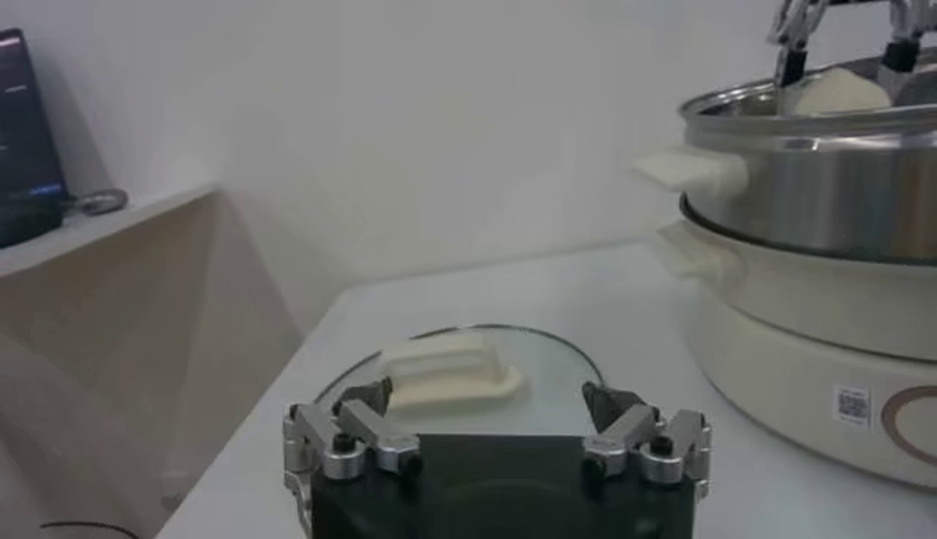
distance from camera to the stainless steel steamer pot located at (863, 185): 229 millimeters
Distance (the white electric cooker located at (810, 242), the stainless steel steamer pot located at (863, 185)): 38 millimeters
